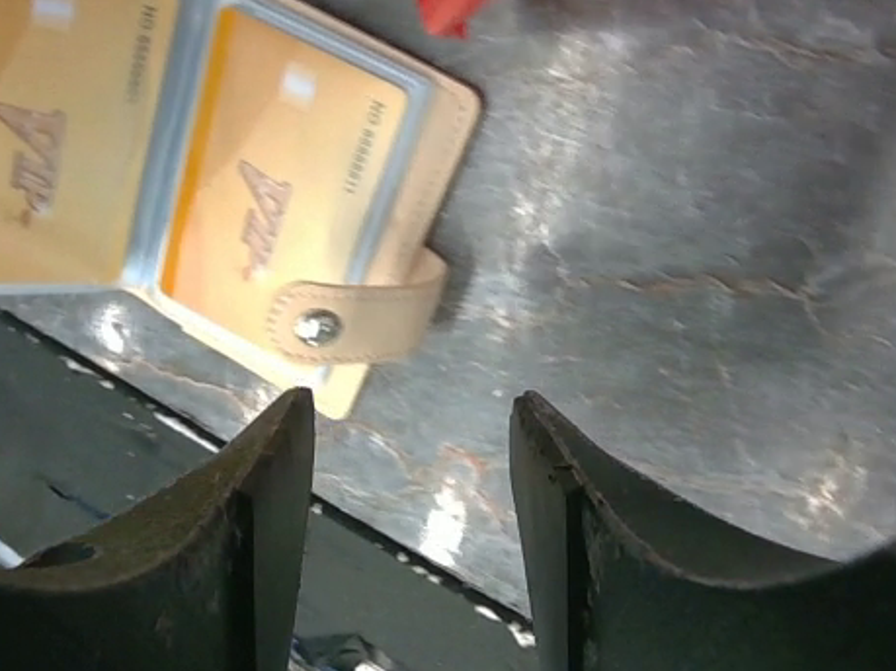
Q1. Which horizontal direction, as seen in the wrist camera image, should the card holder at <287, 170> be moved so it's aligned with the gripper?
(1) right
(2) left
A1. 1

Q2. Would moving the gripper ahead by 4 cm carry its fingertips past the card holder at <287, 170>?
(1) No
(2) Yes
A2. 1

Q3. in this photo, which way does the yellow card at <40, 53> have to slide to end up at the card holder at <287, 170>: right or left?
(1) left
(2) right
A3. 2

Q4. Does the yellow card need to move down or up in the image so that it reaches the card holder at <287, 170>?
(1) up
(2) down
A4. 2

